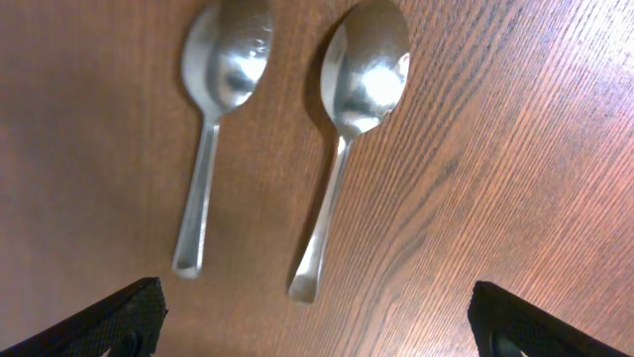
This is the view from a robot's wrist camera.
Query: need to line the fingers up with the spoon seen at column 367, row 59, which way, left or right?
Result: right
Query: Project the fingertip-to-spoon seen at column 367, row 59 vector onto the approach axis: how long is it? Answer in cm.
Result: 8.7
Query: What is the up/down distance the TCP must travel in the tool frame to align with the spoon seen at column 367, row 59? Answer in cm. Positive means up.
Result: +5.9
